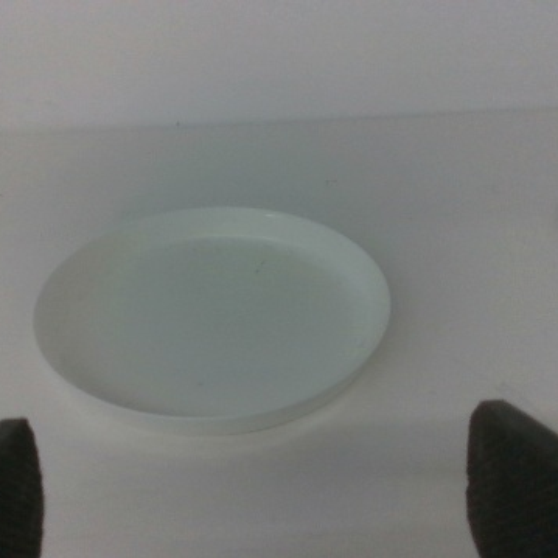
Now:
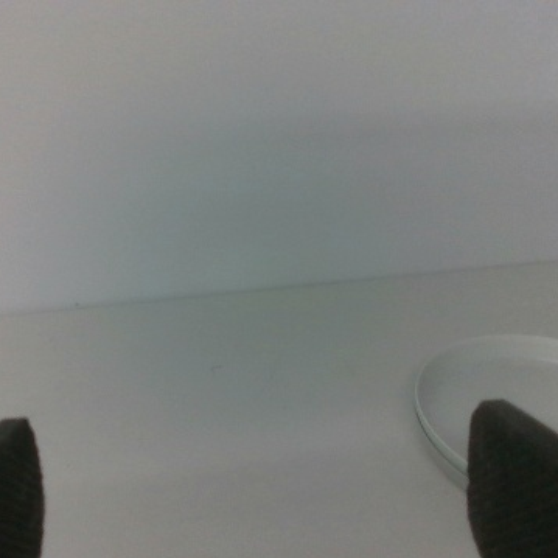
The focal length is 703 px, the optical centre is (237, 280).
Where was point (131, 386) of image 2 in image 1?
[235, 192]
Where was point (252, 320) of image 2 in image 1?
[373, 141]
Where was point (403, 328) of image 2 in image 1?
[554, 152]
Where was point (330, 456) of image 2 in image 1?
[468, 260]
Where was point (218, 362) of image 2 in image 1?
[333, 176]
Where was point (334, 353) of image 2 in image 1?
[471, 171]
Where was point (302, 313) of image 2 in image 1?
[431, 136]
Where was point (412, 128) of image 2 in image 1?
out of view
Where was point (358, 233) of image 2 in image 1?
[504, 47]
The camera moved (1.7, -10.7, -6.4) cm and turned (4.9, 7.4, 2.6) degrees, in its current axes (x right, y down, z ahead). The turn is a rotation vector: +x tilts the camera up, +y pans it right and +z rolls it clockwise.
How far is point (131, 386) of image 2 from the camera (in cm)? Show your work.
Match in image 1: (235, 192)
Lens distortion: small
Corrected for the turn = (235, 192) rotated by (-4.9, -7.4, -2.6) degrees = (141, 254)
Shift in y = 254 - 386 = -132 px
Pixels from centre = 254 - 280 = -26 px
Depth = (focal length · move down - pixels from centre · move ahead) / shift = (703 · (-10.7) - (-26) · (-6.4)) / (-132) = (-7522.1 - 166.4) / (-132) = -7688.5 / (-132) = 58.2 cm
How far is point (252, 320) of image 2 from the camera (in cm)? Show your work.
Match in image 1: (373, 141)
Lens distortion: small
Corrected for the turn = (373, 141) rotated by (-4.9, -7.4, -2.6) degrees = (275, 201)
Shift in y = 201 - 320 = -119 px
Pixels from centre = 201 - 280 = -79 px
Depth = (focal length · move down - pixels from centre · move ahead) / shift = (703 · (-10.7) - (-79) · (-6.4)) / (-119) = (-7522.1 - 505.6) / (-119) = -8027.7 / (-119) = 67.5 cm
